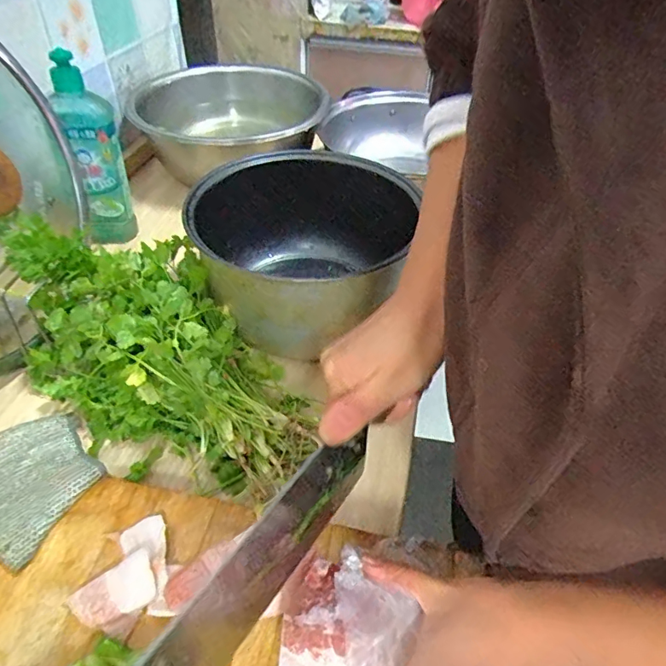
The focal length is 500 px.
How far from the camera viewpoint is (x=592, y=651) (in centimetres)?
24.7

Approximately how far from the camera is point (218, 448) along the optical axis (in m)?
0.413

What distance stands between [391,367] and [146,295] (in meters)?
0.265

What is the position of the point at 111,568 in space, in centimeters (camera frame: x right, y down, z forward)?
(-14.8, 15.7, 33.2)

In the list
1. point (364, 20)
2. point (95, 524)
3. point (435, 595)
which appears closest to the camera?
point (435, 595)

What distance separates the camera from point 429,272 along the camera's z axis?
0.314 meters

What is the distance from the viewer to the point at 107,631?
0.306 m

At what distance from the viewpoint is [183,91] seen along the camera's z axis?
78.4 centimetres

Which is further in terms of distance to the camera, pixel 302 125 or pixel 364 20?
pixel 364 20

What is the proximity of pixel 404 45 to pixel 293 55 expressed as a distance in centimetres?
33.1

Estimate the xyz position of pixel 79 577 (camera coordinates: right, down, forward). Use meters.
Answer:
(-0.169, 0.163, 0.332)

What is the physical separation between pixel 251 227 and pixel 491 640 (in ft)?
1.545

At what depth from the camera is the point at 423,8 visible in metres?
1.507

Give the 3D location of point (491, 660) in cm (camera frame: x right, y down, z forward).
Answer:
(7.9, 16.2, 25.1)

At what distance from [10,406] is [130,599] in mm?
238

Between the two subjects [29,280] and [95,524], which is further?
[29,280]

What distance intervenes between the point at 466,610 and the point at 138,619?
19.9cm

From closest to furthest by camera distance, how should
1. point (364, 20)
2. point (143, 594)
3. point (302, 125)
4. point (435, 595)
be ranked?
1. point (435, 595)
2. point (143, 594)
3. point (302, 125)
4. point (364, 20)

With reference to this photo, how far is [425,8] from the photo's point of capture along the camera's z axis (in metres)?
1.512

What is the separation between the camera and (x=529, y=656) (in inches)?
9.82

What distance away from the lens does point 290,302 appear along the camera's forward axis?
1.408 ft

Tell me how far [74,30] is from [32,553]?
2.081ft

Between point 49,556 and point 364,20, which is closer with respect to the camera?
point 49,556
